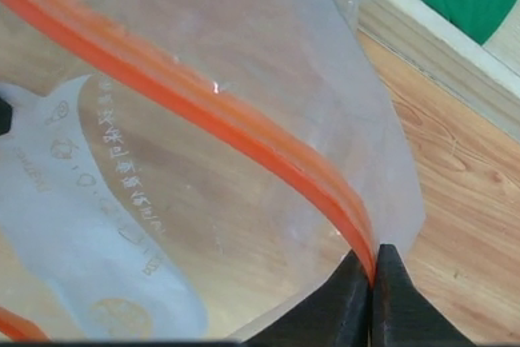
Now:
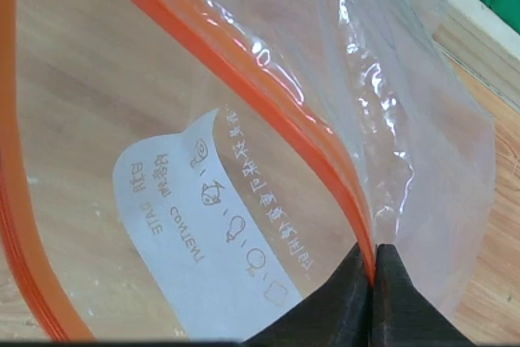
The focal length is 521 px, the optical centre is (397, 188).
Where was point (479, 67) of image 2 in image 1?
[411, 53]
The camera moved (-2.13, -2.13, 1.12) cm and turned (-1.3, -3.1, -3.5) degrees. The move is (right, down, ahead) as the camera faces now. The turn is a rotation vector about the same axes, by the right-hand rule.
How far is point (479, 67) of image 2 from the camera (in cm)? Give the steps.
Same point in image 1: (411, 53)
Lens distortion: small
Without the rotation = (411, 53) rotated by (1.3, 3.1, 3.5) degrees = (448, 42)
Disparity in x = 448 − 479 = -31 px
Pixels from centre = 448 − 397 = 51 px
Depth = (focal length × move right − pixels from centre × move ahead) / disparity = (521 × (-2.13) − 51 × 1.12) / (-31) = (-1109.73 − 57.12) / (-31) = -1166.85 / (-31) = 37.6 cm
